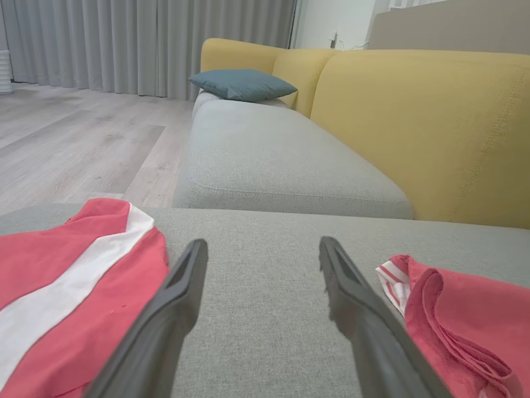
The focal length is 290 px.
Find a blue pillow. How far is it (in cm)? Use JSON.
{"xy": [236, 84], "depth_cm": 154.0}
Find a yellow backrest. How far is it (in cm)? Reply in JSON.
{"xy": [472, 124], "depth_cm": 59.4}
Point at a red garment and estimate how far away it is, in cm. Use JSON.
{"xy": [517, 344], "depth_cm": 21.6}
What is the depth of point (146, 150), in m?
1.698
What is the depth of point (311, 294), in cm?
28.2
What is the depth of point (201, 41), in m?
3.161
